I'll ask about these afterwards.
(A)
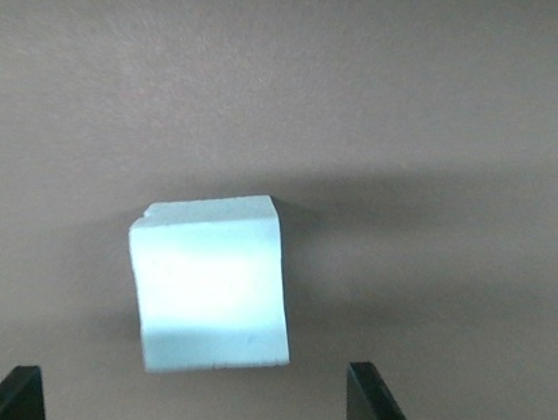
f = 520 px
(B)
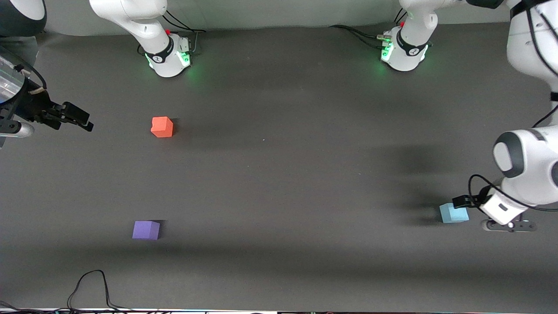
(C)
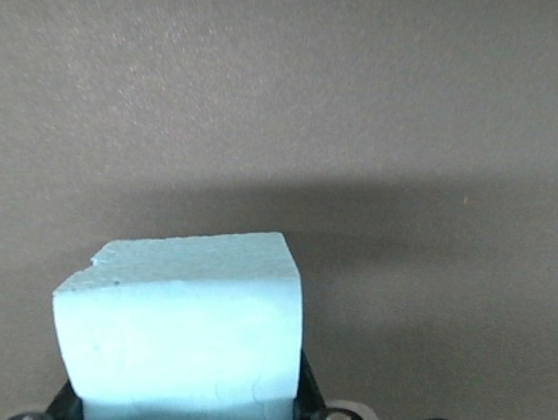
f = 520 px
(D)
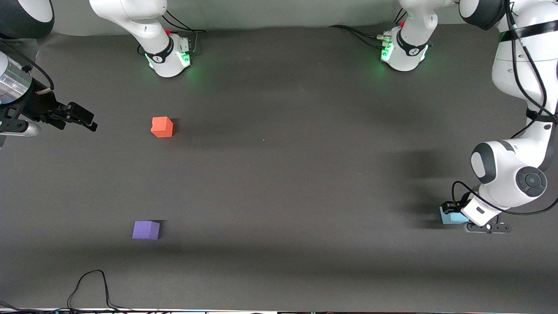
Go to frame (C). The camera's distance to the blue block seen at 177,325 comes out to 0.120 m.
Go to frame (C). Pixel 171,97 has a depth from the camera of 0.171 m.
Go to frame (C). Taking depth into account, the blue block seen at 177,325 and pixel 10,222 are 0.089 m apart.
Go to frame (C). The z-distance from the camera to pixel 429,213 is 0.181 m.
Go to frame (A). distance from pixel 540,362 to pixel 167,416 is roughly 0.191 m
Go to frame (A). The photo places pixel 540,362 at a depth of 0.276 m.
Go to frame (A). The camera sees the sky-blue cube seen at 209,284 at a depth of 0.201 m.
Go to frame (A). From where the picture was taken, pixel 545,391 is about 0.279 m away.
